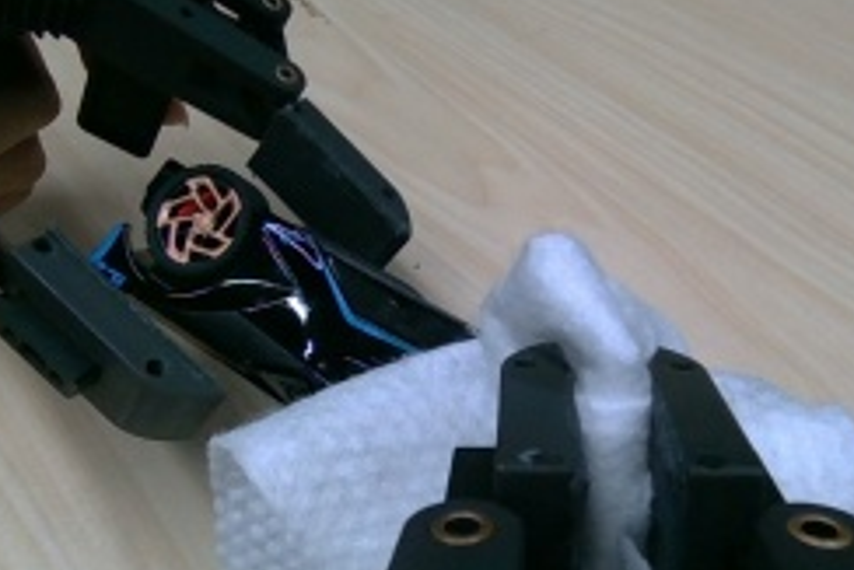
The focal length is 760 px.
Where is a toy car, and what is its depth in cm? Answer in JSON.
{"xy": [295, 312], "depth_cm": 14.7}
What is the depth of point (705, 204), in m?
0.256
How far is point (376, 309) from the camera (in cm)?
15.2
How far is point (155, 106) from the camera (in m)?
0.186
